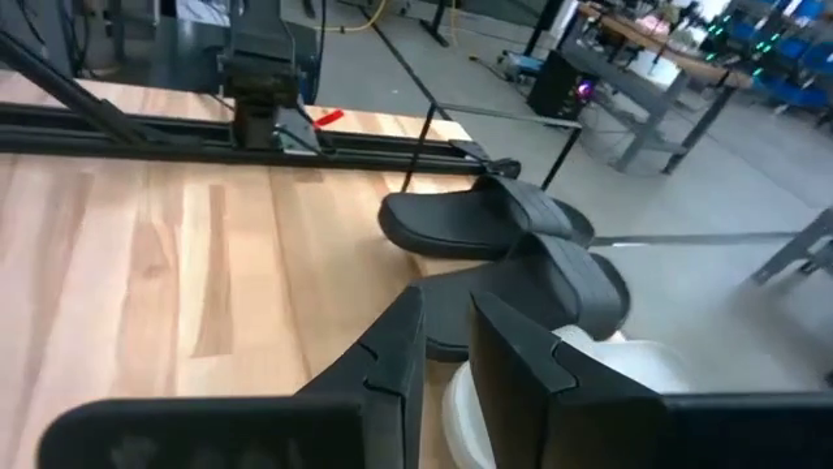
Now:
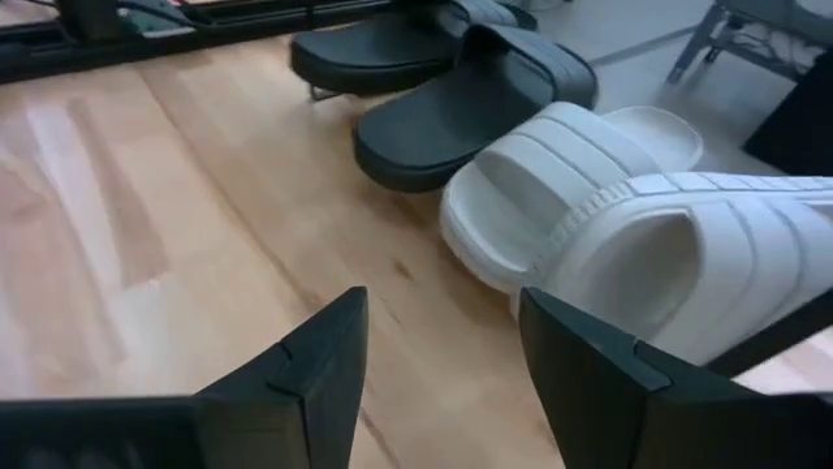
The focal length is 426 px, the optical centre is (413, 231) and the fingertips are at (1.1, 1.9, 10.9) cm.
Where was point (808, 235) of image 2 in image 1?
out of view
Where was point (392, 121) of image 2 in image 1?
[436, 293]
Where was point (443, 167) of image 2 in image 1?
[462, 349]
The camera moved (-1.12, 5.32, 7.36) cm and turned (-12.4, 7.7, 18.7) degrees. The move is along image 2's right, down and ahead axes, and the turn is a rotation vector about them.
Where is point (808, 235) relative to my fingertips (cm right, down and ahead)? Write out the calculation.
Match in image 1: out of view, so can't triangulate
Depth by eye ≈ 17.7 cm
Right of the camera ≈ 16.7 cm
Down from the camera ≈ 0.2 cm
From the fingertips = (right, down, depth) − fingertips = (16.7, 0.2, 17.7) − (1.1, 1.9, 10.9) = (15.6, -1.7, 6.8) cm
Between the fingers? no
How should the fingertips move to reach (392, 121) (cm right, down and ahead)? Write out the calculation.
Match in image 1: (436, 293)
Lens distortion: small
With the camera's turn undone = (436, 293) rotated by (12.4, -7.7, -18.7) degrees = (383, 201)
Disparity in y = 201 − 121 = 80 px
Pixels from centre = 201 − 231 = -30 px
Depth = (focal length × move down − pixels from centre × move ahead) / disparity = (426 × 5.32 − (-30) × 7.36) / 80 = (2266.32 − (-220.8)) / 80 = 2487.12 / 80 = 31.1 cm
Right of the camera = (x − centre x) × depth / focal length = (392 − 413) × 31.1 / 426 = -1.5 cm
Down from the camera = (y − centre y) × depth / focal length = (121 − 231) × 31.1 / 426 = -8.0 cm
From the fingertips = (right, down, depth) − fingertips = (-1.5, -8.0, 31.1) − (1.1, 1.9, 10.9) = (-2.6, -9.9, 20.2) cm
Between the fingers? no
